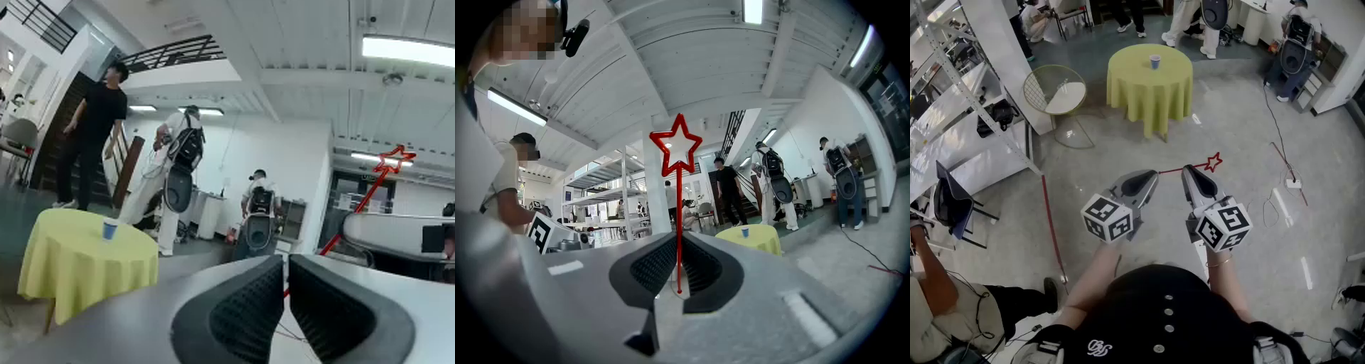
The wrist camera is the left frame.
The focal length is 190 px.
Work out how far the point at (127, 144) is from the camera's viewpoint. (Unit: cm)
It's roughly 352.1 centimeters from the lens.

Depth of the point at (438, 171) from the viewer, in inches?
Around 104.1 inches.

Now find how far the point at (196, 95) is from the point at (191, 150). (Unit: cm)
The distance is about 228.9 centimeters.

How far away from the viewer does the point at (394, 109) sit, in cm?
I'd say 189.2 centimeters.

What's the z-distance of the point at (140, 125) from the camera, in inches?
Its depth is about 218.4 inches.

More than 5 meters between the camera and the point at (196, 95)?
No

